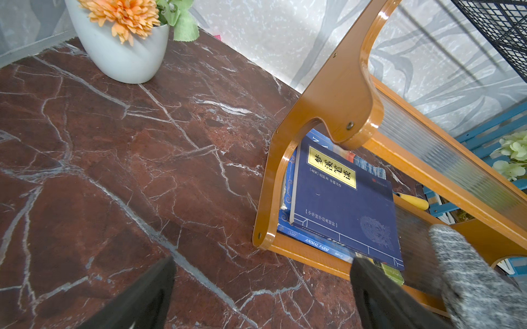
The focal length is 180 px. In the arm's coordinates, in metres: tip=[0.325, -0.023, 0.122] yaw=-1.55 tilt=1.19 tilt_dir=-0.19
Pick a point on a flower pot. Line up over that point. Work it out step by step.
Flower pot: pixel (130, 64)
Where the gripper would land: (207, 290)
Error right in the picture: about -0.141 m
Error up in the picture: about 0.205 m
Picture right, in the arm's axes = (cos(yaw), sin(yaw)) = (cos(-1.55), sin(-1.55)) = (0.021, -1.000)
Picture up, in the arm's axes = (-sin(yaw), cos(yaw)) = (1.000, 0.021)
Move = error right * picture right + error up * picture up = -0.141 * (0.021, -1.000) + 0.205 * (1.000, 0.021) = (0.202, 0.145) m
Goal = tip + move = (0.325, -0.023) + (0.202, 0.145) = (0.527, 0.122) m
Length of the move = sqrt(0.202^2 + 0.145^2) = 0.249 m
Lined up already (within 0.02 m)? 0.249 >= 0.02, so no
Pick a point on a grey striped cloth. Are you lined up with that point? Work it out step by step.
Grey striped cloth: pixel (480, 287)
Where the gripper would land: (207, 290)
Error right in the picture: about 0.315 m
Error up in the picture: about 0.008 m
Picture right, in the arm's axes = (cos(yaw), sin(yaw)) = (cos(-1.55), sin(-1.55)) = (0.021, -1.000)
Picture up, in the arm's axes = (-sin(yaw), cos(yaw)) = (1.000, 0.021)
Move = error right * picture right + error up * picture up = 0.315 * (0.021, -1.000) + 0.008 * (1.000, 0.021) = (0.015, -0.315) m
Goal = tip + move = (0.325, -0.023) + (0.015, -0.315) = (0.340, -0.338) m
Length of the move = sqrt(0.015^2 + (-0.315)^2) = 0.315 m
Lined up (within 0.02 m)? 0.315 >= 0.02, so no
